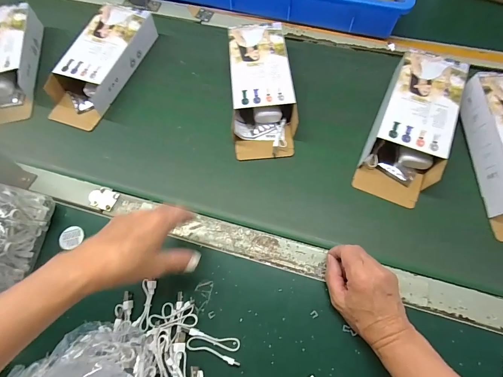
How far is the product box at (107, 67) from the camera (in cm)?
53.4
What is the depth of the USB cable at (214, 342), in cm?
35.1
